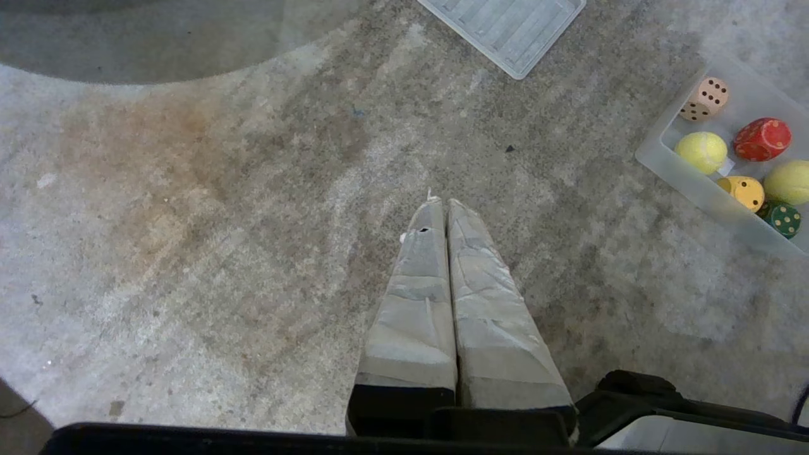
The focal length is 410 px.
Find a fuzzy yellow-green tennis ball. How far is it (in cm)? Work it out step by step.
Position in the image: (787, 177)
Edge pixels: (786, 163), (786, 202)
Span in the image = 202 − 163 = 39 px
Physical span ≈ 5.8 cm
Depth = focal length × physical span / span in the image = 410 × 5.8 / 39 = 61.0 cm
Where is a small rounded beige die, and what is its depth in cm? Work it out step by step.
Position in the image: (706, 102)
Edge pixels: (694, 92), (719, 111)
Span in the image = √((719 − 694)² + (111 − 92)²) = 31 px
Physical span ≈ 4.6 cm
Depth = focal length × physical span / span in the image = 410 × 4.6 / 31 = 60.8 cm
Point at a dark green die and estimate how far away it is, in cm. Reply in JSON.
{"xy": [779, 213], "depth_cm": 58.5}
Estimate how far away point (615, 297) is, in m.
0.615
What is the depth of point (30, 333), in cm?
57.0
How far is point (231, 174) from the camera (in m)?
0.605
